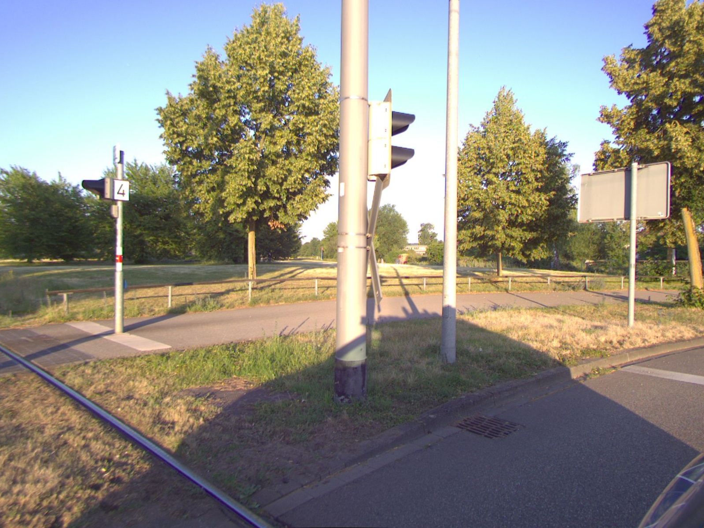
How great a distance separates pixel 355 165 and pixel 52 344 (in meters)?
6.12

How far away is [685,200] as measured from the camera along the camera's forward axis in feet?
44.0

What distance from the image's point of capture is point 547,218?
21.8m

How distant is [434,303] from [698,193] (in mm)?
8179

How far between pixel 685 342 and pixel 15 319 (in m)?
13.8

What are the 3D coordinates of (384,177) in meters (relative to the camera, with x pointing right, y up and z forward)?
(0.32, 0.82, 4.32)

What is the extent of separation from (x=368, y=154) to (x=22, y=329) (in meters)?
8.26

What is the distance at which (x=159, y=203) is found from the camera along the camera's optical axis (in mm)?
40685

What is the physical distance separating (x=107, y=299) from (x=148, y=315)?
110 inches

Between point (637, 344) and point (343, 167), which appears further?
point (637, 344)

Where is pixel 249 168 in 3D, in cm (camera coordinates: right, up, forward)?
(-309, 277, 1308)

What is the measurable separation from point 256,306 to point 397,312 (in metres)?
3.93

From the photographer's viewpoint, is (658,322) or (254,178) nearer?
(658,322)

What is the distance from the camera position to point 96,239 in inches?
1532

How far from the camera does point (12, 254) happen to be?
35.6 m

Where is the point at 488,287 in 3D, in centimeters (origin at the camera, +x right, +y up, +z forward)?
(599, -97, 1943)

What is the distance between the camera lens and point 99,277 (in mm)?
20582

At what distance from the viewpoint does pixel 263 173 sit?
14360mm

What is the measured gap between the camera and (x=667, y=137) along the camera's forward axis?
38.1ft

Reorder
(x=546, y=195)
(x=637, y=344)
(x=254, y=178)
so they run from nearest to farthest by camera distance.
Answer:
(x=637, y=344)
(x=254, y=178)
(x=546, y=195)

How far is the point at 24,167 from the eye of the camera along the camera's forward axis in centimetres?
3845

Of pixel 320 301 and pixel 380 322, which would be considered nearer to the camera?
pixel 380 322

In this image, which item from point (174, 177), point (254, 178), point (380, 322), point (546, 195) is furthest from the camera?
point (546, 195)
